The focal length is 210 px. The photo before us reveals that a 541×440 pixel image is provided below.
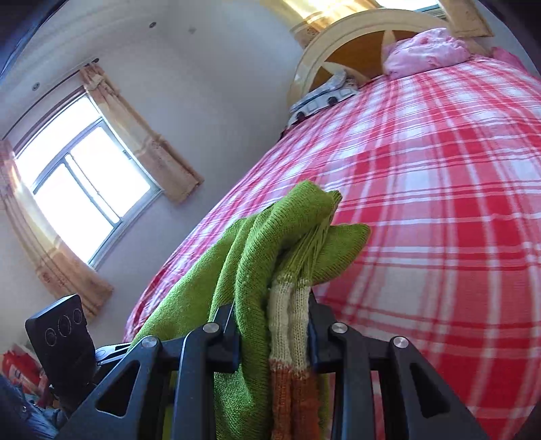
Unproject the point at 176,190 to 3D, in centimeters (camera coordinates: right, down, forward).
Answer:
(-76.8, -34.3, 151.1)

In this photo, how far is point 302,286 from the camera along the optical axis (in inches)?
3.91

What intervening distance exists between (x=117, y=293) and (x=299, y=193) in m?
1.75

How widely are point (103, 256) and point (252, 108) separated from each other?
1.94m

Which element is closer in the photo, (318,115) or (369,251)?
(369,251)

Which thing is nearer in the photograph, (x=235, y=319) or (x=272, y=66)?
(x=235, y=319)

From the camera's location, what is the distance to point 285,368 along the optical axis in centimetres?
7.3

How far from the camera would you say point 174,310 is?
13.3 centimetres

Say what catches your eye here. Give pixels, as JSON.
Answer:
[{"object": "curtained window", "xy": [85, 193]}]

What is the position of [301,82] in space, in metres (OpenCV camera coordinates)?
(0.239, -1.256, 1.385)

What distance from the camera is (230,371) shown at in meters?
0.07

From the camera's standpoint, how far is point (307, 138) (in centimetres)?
74.3

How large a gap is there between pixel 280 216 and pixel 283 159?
26.39 inches

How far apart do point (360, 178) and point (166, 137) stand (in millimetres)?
1741

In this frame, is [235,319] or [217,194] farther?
[217,194]

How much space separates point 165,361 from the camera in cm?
6.2

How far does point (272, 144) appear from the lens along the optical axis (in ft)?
6.83

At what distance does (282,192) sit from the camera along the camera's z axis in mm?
482
